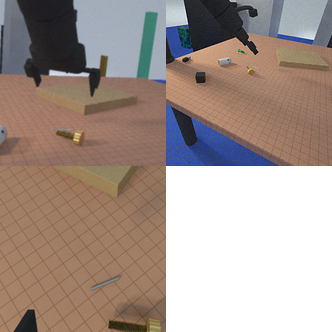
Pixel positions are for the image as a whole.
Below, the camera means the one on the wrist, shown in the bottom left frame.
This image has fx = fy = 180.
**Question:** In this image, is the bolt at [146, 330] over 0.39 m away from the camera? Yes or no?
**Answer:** no

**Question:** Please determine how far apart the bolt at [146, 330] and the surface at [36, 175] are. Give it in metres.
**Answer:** 0.277 m

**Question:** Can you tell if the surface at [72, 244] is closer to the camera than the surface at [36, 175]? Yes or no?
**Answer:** yes

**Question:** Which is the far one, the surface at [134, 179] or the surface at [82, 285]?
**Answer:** the surface at [134, 179]

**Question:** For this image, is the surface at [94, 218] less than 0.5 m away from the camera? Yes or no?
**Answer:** yes

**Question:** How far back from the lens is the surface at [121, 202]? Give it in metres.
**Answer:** 0.263 m

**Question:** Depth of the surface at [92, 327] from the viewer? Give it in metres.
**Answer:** 0.209 m

